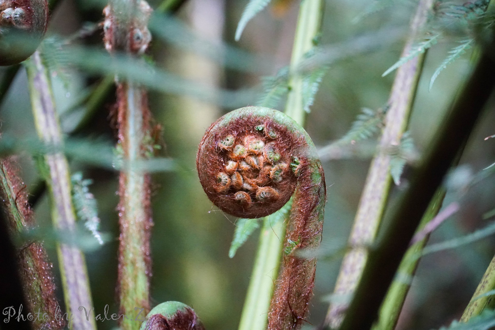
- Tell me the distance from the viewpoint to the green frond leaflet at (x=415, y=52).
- around 0.33 m
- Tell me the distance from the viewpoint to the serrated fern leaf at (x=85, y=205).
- around 0.41 m
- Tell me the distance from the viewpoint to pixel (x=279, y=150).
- around 0.31 m
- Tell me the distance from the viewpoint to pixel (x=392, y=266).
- around 0.22 m
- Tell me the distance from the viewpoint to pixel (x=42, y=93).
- around 0.44 m
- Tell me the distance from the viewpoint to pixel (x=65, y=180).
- around 0.42 m
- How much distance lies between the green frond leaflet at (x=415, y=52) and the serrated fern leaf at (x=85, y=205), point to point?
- around 0.22 m
